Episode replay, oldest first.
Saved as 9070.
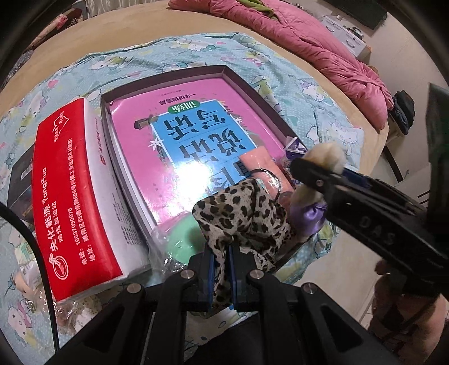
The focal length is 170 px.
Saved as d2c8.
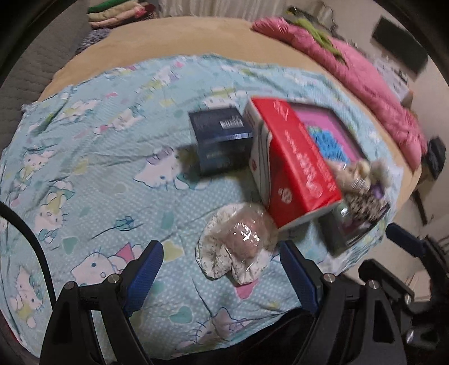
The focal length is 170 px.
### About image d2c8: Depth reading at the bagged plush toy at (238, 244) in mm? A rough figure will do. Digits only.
175

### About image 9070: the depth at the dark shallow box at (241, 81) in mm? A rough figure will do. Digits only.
250

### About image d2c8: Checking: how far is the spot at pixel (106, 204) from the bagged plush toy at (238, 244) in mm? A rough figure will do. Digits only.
189

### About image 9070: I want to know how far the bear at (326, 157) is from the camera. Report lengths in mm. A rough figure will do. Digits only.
116

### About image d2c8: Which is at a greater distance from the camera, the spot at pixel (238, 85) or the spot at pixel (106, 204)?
spot at pixel (238, 85)

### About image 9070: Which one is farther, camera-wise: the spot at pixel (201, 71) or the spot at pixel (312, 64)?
spot at pixel (312, 64)

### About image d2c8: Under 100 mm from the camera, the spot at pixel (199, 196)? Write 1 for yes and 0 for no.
0

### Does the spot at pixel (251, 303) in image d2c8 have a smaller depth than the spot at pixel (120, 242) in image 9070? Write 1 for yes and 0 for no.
0

